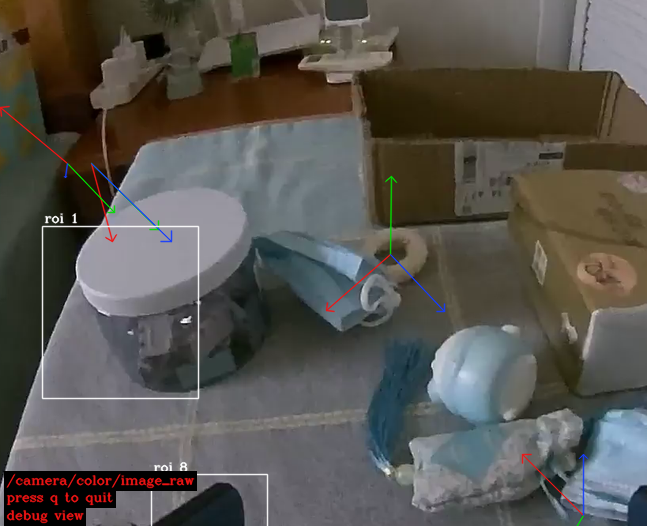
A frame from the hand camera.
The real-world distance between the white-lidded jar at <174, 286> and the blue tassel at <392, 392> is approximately 11.9 cm.
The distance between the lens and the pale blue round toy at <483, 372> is 24.2 cm.
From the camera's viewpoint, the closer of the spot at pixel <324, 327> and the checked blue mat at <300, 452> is the checked blue mat at <300, 452>.
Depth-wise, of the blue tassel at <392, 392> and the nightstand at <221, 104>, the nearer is the blue tassel.
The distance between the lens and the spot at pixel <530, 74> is 46.5 cm.
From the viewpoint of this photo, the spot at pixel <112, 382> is 32.3 cm away.
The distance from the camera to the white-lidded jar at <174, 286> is 27.4 cm.
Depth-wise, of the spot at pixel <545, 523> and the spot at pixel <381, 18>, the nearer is the spot at pixel <545, 523>.
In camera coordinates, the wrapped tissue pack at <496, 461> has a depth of 21.9 cm.
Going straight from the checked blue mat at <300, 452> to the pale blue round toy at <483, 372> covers 9.5 cm.
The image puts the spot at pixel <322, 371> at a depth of 31.1 cm.
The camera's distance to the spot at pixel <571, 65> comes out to 99.4 cm.
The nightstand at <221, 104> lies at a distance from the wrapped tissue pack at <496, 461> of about 69.6 cm.
